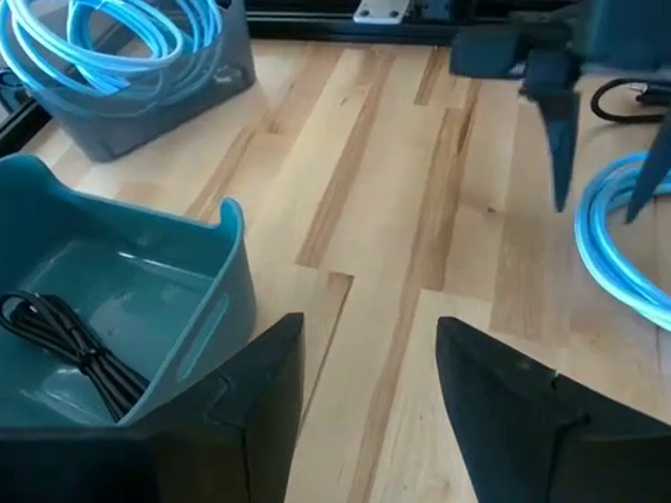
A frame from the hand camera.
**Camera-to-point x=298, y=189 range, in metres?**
Somewhere near 0.354 m.

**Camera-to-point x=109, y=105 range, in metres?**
Somewhere near 0.368 m.

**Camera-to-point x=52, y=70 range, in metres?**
Somewhere near 0.340 m.

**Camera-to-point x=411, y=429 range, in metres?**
Somewhere near 0.237 m.

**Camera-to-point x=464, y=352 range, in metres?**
Somewhere near 0.086 m.

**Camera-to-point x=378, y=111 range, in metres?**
Somewhere near 0.400 m.

